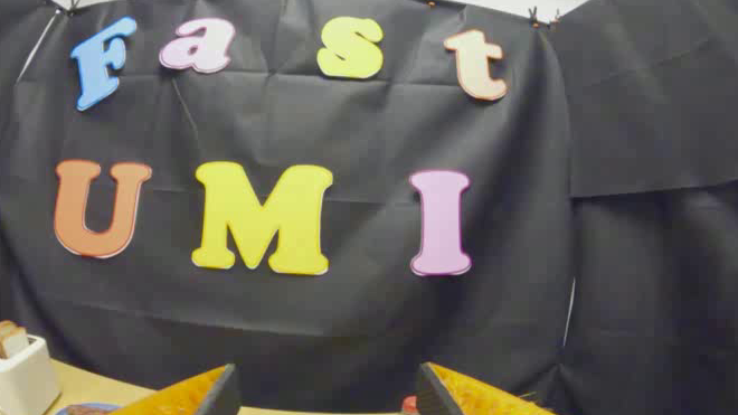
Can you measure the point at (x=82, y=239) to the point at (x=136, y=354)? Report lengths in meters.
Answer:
Somewhere around 0.368 m.
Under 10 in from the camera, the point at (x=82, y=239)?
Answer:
No.
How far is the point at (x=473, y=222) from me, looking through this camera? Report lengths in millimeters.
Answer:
Roughly 880 mm.
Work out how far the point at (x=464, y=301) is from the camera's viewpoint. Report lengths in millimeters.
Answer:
Close to 868 mm.
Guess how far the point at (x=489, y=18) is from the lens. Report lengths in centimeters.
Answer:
I'd say 95.3 cm.
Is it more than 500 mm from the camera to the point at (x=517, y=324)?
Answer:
Yes.
